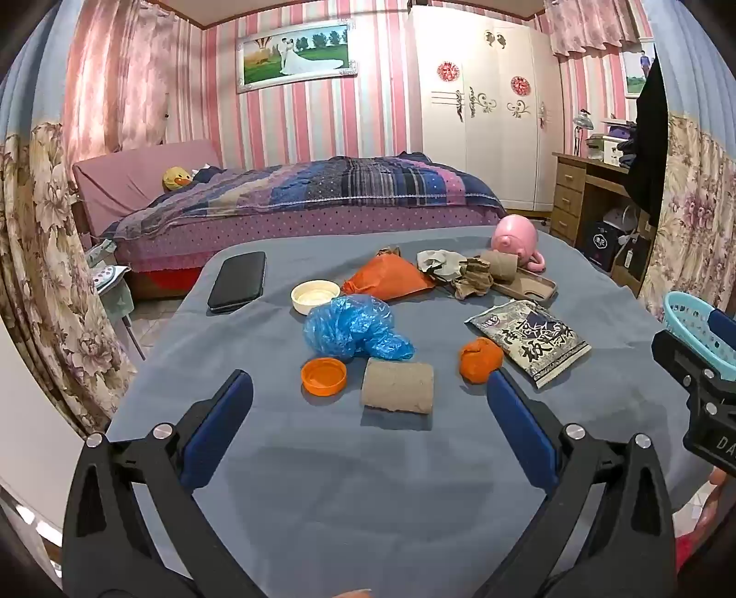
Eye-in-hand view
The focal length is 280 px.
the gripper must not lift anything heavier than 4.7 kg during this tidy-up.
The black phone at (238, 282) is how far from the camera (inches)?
15
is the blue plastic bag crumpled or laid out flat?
crumpled up
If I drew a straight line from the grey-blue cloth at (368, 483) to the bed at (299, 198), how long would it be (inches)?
45
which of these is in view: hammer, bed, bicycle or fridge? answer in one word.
bed
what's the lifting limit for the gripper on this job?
4.7 kg
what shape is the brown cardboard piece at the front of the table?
it's shaped like a short cylinder lying on its side.
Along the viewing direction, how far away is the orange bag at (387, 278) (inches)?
14
